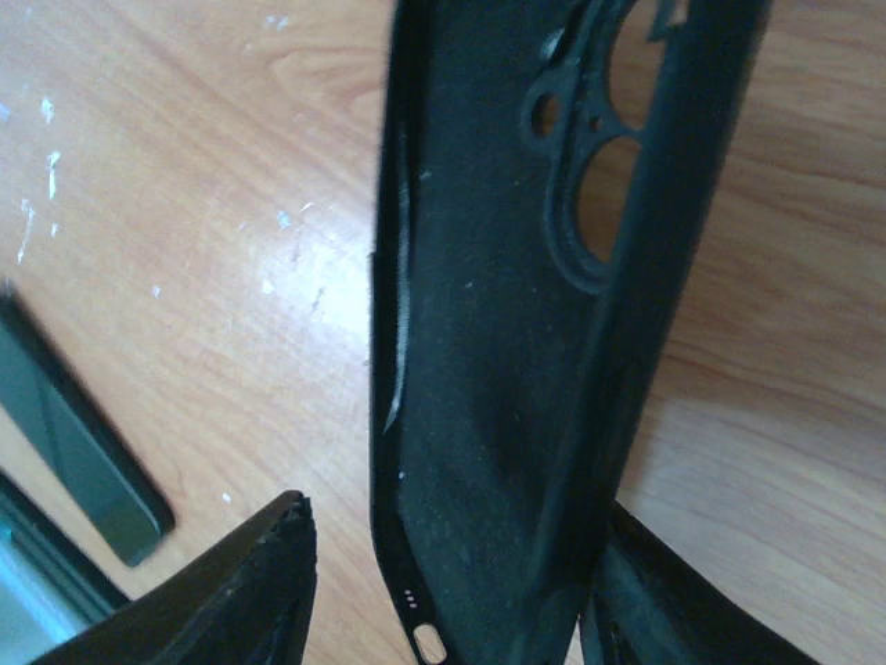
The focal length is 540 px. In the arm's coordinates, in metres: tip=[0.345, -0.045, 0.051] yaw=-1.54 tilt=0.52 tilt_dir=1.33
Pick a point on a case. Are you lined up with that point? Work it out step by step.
Case: at (512, 347)
Spot straight below the gripper: (507, 447)
Gap right in the picture ~ 0.000 m
Gap up in the picture ~ 0.022 m
Picture right, in the arm's axes = (cos(yaw), sin(yaw)) = (cos(-1.54), sin(-1.54)) = (0.031, -1.000)
Picture up, in the arm's axes = (-sin(yaw), cos(yaw)) = (1.000, 0.031)
Move = gap right * picture right + gap up * picture up = 0.000 * (0.031, -1.000) + 0.022 * (1.000, 0.031) = (0.022, 0.001) m
New position = tip + move = (0.345, -0.045) + (0.022, 0.001) = (0.367, -0.044) m
Length of the move = sqrt(0.022**2 + 0.001**2) = 0.022 m
Lined up (within 0.02 m)? 0.022 >= 0.02, so no
